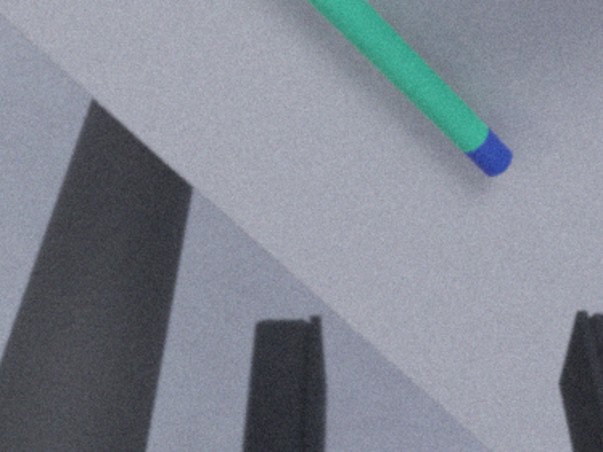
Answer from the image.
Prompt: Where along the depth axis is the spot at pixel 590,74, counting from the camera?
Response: 19.6 centimeters.

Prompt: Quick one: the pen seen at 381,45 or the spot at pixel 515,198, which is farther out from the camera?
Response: The spot at pixel 515,198.

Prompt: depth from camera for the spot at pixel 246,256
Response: 126.3 centimeters.

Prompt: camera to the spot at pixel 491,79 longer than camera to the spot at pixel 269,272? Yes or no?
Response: No.

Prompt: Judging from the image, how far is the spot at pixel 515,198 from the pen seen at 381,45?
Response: 6.7 centimeters.

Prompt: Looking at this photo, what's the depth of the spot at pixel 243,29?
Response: 19.1 centimeters.

